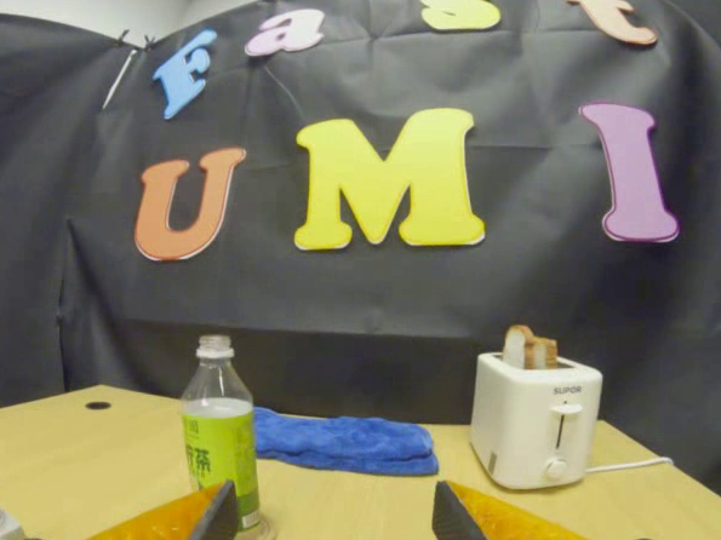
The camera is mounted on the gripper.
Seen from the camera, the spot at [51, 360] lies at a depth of 90.0 cm.
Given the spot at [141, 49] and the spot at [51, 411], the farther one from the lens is the spot at [141, 49].
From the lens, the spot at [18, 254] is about 84.5 cm away.
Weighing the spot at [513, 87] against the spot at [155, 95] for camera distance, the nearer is the spot at [513, 87].
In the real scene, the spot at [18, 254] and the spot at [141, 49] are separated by 114.6 cm, point to point.
